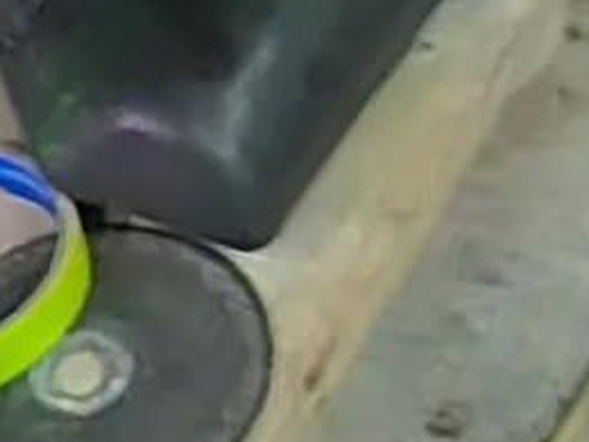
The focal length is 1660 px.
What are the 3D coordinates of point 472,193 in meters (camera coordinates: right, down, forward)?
(0.109, -0.017, 1.014)

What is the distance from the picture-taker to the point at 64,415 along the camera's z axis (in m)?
0.449

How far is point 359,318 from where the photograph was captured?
1.546ft

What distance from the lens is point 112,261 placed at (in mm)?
486

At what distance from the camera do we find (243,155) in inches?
18.20

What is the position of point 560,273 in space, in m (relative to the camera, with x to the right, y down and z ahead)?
(0.154, 0.030, 0.959)

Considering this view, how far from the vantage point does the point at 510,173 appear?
1013 millimetres

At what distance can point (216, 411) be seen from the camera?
445mm

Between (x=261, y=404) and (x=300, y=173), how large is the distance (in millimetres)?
72

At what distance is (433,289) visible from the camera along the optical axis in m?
0.965

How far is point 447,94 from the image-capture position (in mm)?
513

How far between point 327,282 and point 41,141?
94 millimetres

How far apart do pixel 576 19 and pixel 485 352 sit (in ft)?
0.960

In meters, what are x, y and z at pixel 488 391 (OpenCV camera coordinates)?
(0.106, 0.093, 0.911)

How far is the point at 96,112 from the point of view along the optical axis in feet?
1.526

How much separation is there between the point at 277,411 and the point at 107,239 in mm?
81
